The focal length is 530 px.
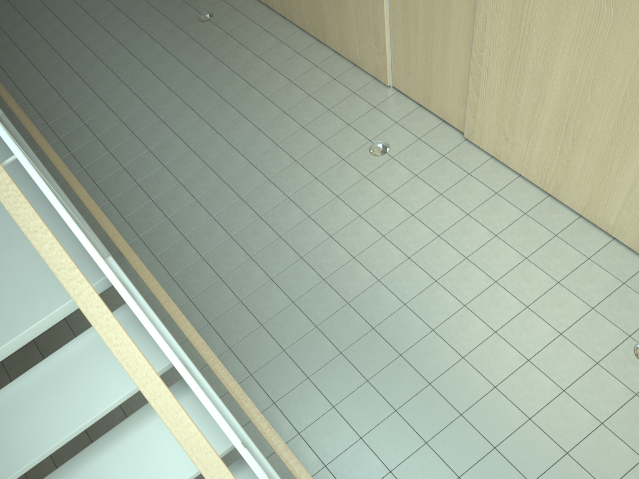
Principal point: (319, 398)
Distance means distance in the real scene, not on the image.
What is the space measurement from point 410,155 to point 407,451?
9.30 feet

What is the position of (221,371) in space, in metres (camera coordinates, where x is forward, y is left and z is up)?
(3.19, 0.59, 0.16)

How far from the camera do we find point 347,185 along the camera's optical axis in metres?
4.81

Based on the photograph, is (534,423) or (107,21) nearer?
(534,423)

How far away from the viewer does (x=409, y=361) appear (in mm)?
3969

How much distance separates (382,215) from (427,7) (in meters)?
1.61

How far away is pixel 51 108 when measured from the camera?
6.04 metres

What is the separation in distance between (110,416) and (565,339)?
3504 millimetres

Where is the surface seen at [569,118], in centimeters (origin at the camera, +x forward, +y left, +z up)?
(377, -178, 199)

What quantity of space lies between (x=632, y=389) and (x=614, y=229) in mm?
1317

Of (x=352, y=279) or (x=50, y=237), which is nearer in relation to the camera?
(x=50, y=237)

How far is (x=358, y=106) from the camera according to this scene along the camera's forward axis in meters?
5.21

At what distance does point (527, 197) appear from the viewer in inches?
174

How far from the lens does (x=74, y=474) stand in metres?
2.59

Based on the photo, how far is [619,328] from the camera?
380 cm

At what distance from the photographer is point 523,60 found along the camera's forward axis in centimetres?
378

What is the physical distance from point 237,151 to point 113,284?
4.19m

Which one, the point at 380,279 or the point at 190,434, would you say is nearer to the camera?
the point at 190,434

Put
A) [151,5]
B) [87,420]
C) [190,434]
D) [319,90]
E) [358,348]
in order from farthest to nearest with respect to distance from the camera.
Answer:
[151,5] → [319,90] → [358,348] → [87,420] → [190,434]

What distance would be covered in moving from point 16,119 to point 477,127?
16.8 feet

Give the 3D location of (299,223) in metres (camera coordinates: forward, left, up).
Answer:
(4.71, 0.18, 1.55)

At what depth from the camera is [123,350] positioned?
183 centimetres

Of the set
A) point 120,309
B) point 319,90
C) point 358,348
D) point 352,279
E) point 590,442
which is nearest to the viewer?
point 120,309
